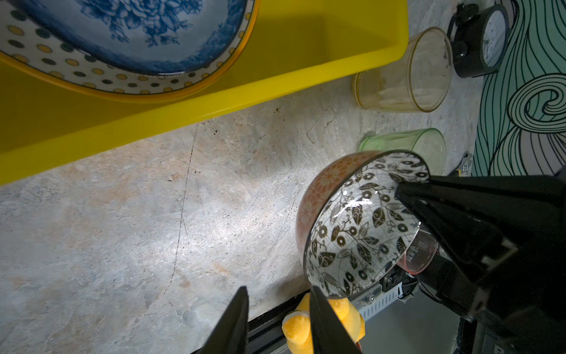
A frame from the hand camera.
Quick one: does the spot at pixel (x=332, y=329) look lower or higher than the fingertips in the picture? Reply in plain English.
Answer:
In the picture, the spot at pixel (x=332, y=329) appears lower than the fingertips.
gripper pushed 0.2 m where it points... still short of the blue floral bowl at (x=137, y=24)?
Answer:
Nope.
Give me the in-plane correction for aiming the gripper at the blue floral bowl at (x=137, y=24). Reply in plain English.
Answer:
Move the gripper 0.089 m left and 0.115 m up.
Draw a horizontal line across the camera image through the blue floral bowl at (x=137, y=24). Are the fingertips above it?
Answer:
Nope.
